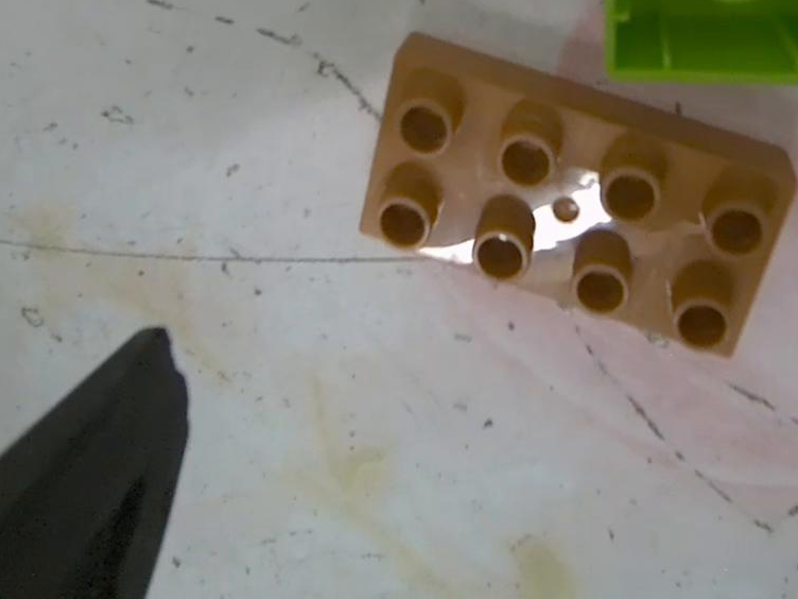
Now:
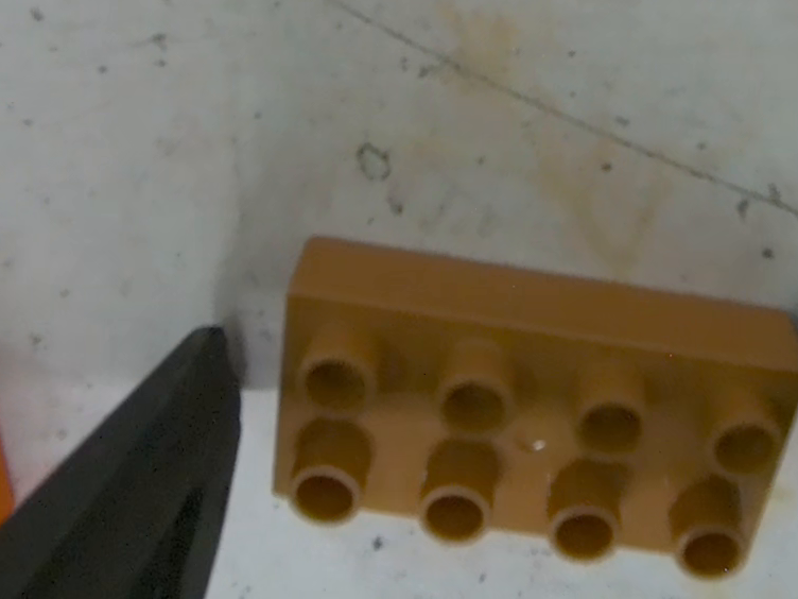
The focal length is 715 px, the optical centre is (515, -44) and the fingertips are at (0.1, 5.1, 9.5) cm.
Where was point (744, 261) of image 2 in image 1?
[249, 301]
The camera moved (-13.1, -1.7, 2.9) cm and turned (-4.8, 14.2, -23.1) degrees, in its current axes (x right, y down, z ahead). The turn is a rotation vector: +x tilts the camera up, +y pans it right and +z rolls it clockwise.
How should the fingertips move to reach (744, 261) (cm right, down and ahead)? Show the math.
Match in image 1: (249, 301)
Lens distortion: small
Without the rotation = (249, 301) rotated by (4.8, -14.2, 23.1) degrees = (-86, 95)
Parallax in x = -86 − 744 = -830 px
Pixels from centre = -86 − 515 = -601 px
Depth = (focal length × move right − pixels from centre × move ahead) / parallax = (715 × (-13.1) − (-601) × 2.9) / (-830) = (-9366.5 − (-1742.9)) / (-830) = -7623.6 / (-830) = 9.2 cm
Right of the camera ≈ 2.9 cm
Down from the camera ≈ 3.7 cm
From the fingertips = (right, down, depth) − fingertips = (2.9, 3.7, 9.2) − (0.1, 5.1, 9.5) = (2.8, -1.4, -0.3) cm
Between the fingers? maybe
